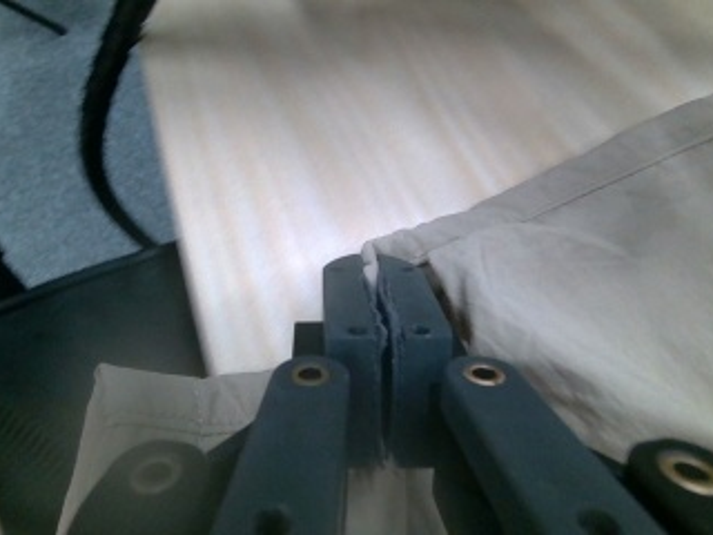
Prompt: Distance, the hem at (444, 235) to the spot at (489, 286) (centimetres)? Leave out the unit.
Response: 1.7

